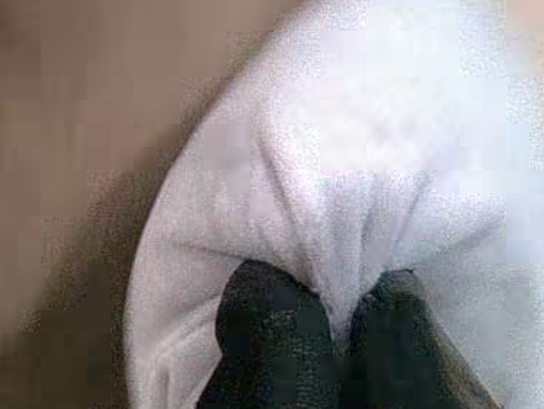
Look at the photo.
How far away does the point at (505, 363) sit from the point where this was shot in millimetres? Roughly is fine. 111
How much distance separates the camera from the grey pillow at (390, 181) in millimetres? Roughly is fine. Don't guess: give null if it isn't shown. 83
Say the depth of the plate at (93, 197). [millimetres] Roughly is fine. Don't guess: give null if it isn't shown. null
